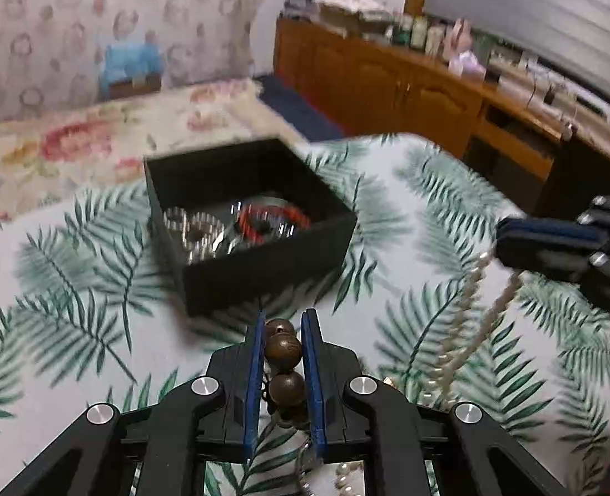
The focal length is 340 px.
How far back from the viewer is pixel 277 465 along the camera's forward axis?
0.536 ft

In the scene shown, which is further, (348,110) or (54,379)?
(348,110)

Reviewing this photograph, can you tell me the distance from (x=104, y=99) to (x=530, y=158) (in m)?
2.079

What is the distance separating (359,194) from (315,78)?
1777 mm

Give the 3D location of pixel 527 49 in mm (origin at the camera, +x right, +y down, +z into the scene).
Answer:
(1124, -955, 1215)

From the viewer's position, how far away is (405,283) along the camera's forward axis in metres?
0.277

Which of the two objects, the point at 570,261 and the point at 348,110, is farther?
the point at 348,110

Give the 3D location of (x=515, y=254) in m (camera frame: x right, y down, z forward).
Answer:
(0.092, 0.003, 0.129)

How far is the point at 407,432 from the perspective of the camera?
0.212ft

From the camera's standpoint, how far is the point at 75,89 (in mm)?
1498

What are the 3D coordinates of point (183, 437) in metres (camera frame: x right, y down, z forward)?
(-0.025, 0.041, 0.062)

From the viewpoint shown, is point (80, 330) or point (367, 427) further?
point (80, 330)

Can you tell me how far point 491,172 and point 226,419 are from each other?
172.5 cm

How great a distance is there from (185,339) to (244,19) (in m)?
2.202

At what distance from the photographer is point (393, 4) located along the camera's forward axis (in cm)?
165.2

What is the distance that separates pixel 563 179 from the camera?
65.9 centimetres

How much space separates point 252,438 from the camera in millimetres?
69

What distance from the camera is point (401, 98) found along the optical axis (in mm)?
1435

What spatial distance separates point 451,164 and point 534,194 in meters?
1.188

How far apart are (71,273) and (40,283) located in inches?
1.16

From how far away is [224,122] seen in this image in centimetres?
108.4

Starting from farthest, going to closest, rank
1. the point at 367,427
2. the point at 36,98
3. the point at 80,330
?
the point at 36,98 > the point at 80,330 > the point at 367,427

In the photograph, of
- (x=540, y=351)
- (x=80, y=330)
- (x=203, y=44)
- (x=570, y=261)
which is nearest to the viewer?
(x=570, y=261)
